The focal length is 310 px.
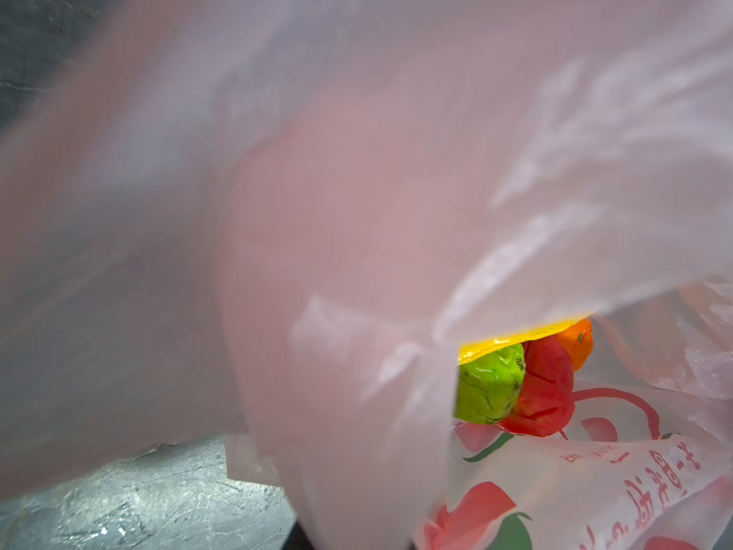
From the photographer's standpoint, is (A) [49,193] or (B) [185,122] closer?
(A) [49,193]

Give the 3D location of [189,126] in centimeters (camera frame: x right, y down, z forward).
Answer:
(-8.1, -6.3, 13.3)

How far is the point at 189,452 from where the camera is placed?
0.457 ft

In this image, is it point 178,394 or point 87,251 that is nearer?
point 87,251

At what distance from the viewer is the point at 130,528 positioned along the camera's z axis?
0.418ft

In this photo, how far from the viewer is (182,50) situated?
0.429 ft

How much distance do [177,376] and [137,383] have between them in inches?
0.58

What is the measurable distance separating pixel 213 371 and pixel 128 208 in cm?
7.7

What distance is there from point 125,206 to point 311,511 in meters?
0.128

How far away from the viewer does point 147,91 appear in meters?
0.124

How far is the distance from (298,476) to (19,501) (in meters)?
0.100

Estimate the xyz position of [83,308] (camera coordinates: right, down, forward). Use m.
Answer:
(-0.111, 0.012, 0.115)

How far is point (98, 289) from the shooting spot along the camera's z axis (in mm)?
118

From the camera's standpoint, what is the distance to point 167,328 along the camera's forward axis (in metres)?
0.132

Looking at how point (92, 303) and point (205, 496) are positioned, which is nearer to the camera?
point (92, 303)

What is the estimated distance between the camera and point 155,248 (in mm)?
128

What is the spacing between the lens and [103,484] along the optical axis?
4.77 inches

